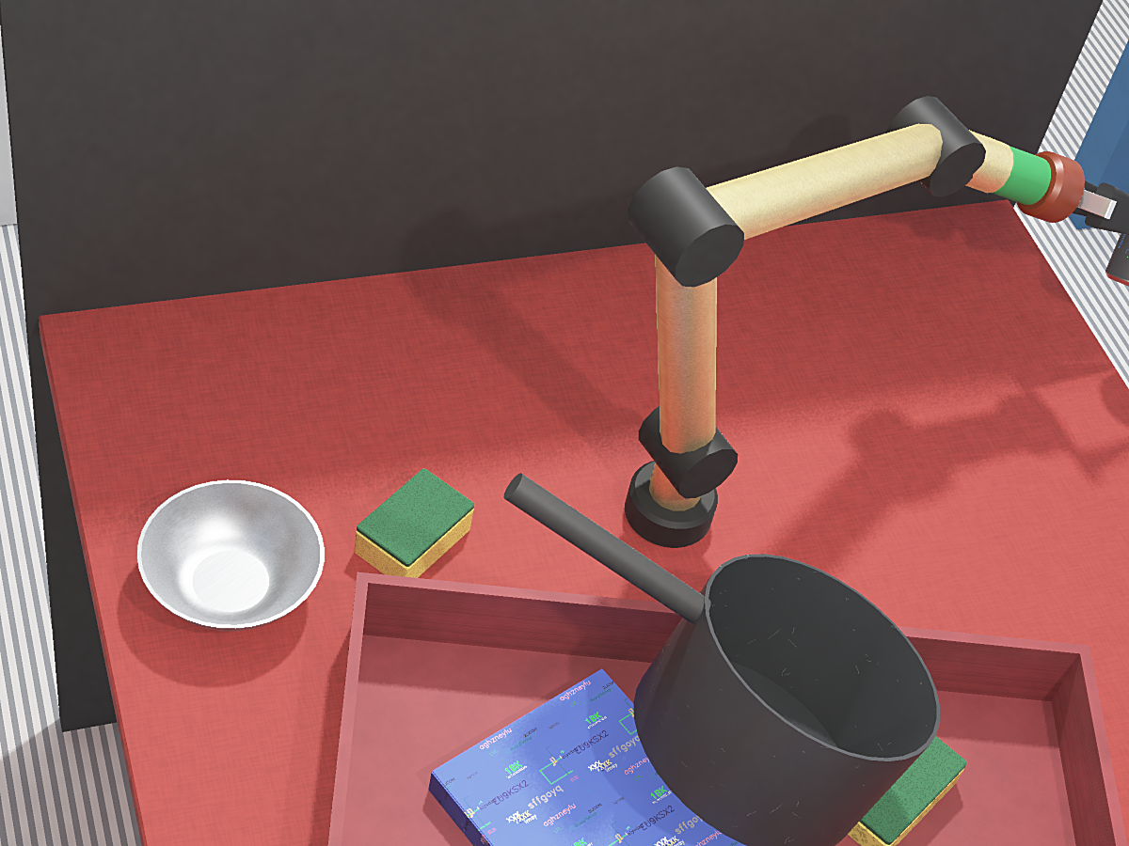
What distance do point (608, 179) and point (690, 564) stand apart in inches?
15.69

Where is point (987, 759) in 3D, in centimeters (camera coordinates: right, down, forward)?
(34.6, 27.6, 161.7)

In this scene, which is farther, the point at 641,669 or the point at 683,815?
the point at 641,669

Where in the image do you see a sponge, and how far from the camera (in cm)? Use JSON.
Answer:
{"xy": [414, 526], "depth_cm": 164.5}

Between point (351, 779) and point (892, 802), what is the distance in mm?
421

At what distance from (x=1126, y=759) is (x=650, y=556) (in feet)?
1.414

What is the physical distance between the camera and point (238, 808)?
149.2cm

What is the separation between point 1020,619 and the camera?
172.1cm

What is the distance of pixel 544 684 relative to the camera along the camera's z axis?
5.256 ft

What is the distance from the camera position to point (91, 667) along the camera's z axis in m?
2.228

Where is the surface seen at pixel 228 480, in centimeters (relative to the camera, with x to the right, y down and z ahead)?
(-27.9, 4.8, 163.9)

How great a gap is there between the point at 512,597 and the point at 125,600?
316mm

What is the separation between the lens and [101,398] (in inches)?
68.25

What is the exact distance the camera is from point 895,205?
2.040 metres

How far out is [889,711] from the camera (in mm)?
1520

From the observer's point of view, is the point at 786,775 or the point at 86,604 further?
the point at 86,604

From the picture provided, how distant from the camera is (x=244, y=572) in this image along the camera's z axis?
162.9 cm
